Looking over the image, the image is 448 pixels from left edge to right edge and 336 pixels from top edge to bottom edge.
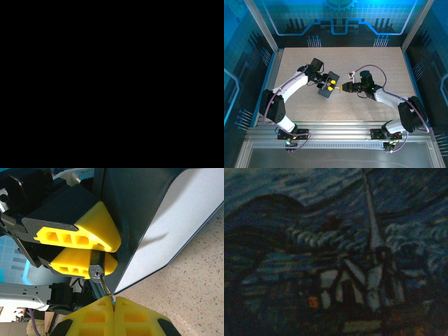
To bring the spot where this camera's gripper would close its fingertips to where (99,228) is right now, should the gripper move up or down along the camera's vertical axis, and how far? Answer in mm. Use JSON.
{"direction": "up", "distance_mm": 54}

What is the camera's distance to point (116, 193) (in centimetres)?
10.3

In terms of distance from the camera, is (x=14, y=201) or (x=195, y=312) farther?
(x=195, y=312)

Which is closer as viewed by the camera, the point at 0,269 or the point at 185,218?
the point at 185,218

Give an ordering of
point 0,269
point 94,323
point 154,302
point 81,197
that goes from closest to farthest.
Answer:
1. point 94,323
2. point 81,197
3. point 154,302
4. point 0,269

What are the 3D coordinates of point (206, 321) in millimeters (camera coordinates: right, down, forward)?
(126, 91, 181)

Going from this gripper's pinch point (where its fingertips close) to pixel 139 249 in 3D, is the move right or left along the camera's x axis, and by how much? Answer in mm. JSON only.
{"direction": "right", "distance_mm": 22}

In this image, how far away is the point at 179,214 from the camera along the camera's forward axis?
113 millimetres

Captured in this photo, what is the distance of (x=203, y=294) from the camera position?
193mm

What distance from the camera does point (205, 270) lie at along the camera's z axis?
19.7cm

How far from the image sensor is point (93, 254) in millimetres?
114

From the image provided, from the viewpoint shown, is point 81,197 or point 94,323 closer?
point 94,323

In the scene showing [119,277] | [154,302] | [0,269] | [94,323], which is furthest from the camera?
[0,269]

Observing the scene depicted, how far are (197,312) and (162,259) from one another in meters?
0.092

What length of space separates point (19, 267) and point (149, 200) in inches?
29.59

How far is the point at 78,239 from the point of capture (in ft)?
0.351

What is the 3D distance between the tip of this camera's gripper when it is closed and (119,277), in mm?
58

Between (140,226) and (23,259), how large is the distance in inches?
27.97

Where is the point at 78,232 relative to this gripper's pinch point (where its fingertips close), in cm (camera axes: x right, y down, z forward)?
(-2.6, -5.0, 0.6)

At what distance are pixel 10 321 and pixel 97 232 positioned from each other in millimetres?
6521

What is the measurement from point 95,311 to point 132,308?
20 mm

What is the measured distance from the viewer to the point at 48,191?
12.3cm

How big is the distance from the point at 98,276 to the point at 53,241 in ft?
0.152

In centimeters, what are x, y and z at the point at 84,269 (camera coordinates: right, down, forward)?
(-2.8, 1.6, 13.4)

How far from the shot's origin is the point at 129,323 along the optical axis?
0.060 meters

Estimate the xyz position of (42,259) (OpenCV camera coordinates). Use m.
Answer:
(-0.071, 0.007, 0.138)

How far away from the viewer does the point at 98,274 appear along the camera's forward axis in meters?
0.115
